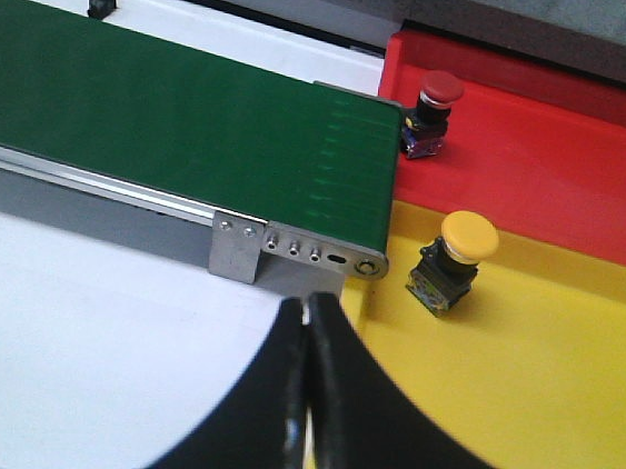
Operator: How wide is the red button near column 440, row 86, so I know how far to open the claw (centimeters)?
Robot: I'd estimate 3.4 cm.
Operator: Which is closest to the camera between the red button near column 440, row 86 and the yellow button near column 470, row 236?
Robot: The yellow button is closer to the camera.
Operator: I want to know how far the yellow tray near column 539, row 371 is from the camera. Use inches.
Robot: Somewhere near 15.1 in.
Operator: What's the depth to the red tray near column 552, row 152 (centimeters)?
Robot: Maybe 54.8 cm.
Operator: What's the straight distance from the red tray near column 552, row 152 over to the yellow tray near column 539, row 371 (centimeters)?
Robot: Approximately 24.6 cm.
